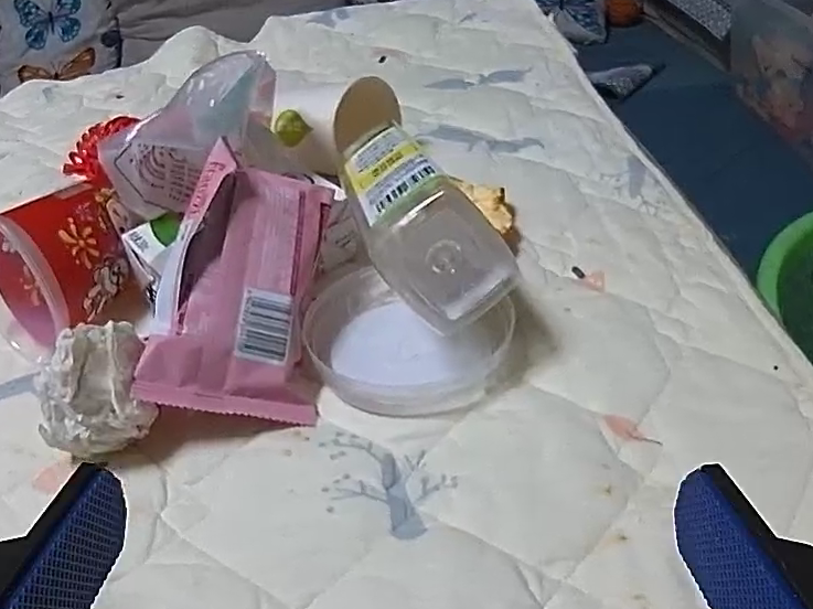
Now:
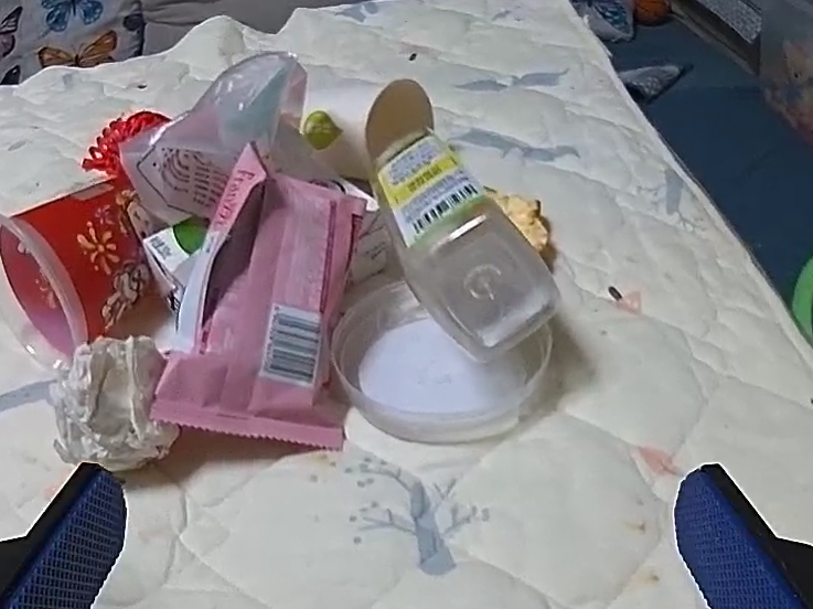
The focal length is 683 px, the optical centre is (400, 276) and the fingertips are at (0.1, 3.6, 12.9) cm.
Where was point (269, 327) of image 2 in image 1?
[243, 310]
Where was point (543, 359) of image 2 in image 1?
[507, 332]
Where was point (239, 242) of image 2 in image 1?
[212, 230]
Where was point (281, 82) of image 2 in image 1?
[251, 80]
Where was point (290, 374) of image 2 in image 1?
[263, 353]
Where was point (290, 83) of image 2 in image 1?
[259, 82]
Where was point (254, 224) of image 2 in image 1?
[226, 213]
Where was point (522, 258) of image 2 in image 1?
[482, 237]
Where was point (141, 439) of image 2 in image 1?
[122, 419]
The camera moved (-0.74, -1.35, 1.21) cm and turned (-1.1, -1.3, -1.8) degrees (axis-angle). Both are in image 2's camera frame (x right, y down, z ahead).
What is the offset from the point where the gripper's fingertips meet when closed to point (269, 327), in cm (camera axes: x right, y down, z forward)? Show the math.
Match in image 1: (243, 310)
Lens distortion: small
With the camera's turn undone = (243, 310) rotated by (1.1, 1.3, 1.8) degrees = (259, 292)
Shift in y = 292 - 327 = -35 px
Pixels from centre = 292 - 276 = 16 px
Depth = (focal length * move down - pixels from centre * move ahead) / shift = (683 * (-1.35) - 16 * 1.21) / (-35) = (-922.05 - 19.36) / (-35) = -941.41 / (-35) = 26.9 cm
Right of the camera = (x - centre x) * depth / focal length = (269 - 400) * 26.9 / 683 = -5.2 cm
Down from the camera = (y - centre y) * depth / focal length = (327 - 276) * 26.9 / 683 = 2.0 cm
Offset = (right, down, depth) - fingertips = (-5.2, 2.0, 26.9) - (0.1, 3.6, 12.9) = (-5.3, -1.6, 14.0) cm
Between the fingers? no
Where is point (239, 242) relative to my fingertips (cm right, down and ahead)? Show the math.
Match in image 1: (212, 230)
Lens distortion: small
With the camera's turn undone = (212, 230) rotated by (1.1, 1.3, 1.8) degrees = (230, 212)
Shift in y = 212 - 242 = -30 px
Pixels from centre = 212 - 276 = -64 px
Depth = (focal length * move down - pixels from centre * move ahead) / shift = (683 * (-1.35) - (-64) * 1.21) / (-30) = (-922.05 - (-77.44)) / (-30) = -844.61 / (-30) = 28.2 cm
Right of the camera ~ -6.8 cm
Down from the camera ~ -1.5 cm
Offset = (right, down, depth) - fingertips = (-6.8, -1.5, 28.2) - (0.1, 3.6, 12.9) = (-6.9, -5.1, 15.3) cm
Between the fingers? no
